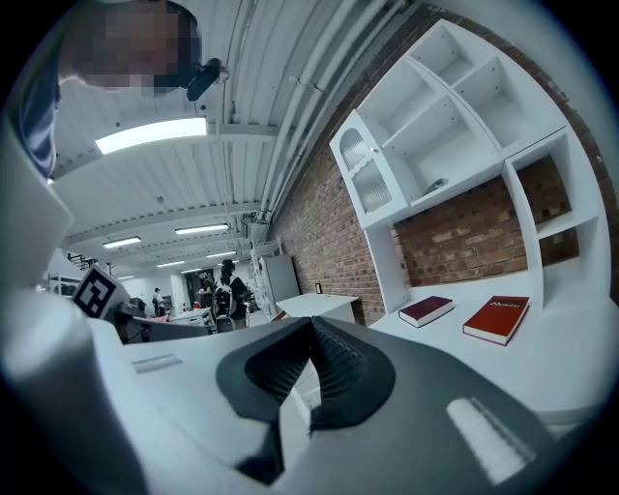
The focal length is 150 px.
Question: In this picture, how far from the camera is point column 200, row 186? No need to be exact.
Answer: About 207 cm from the camera.

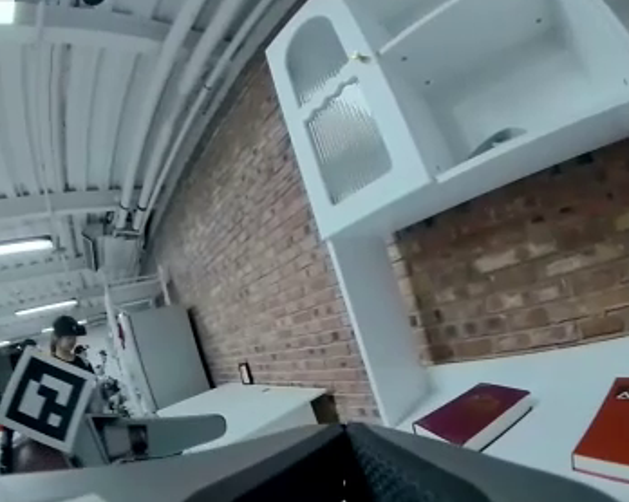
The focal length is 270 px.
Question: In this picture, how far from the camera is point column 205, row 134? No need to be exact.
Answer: About 185 cm from the camera.

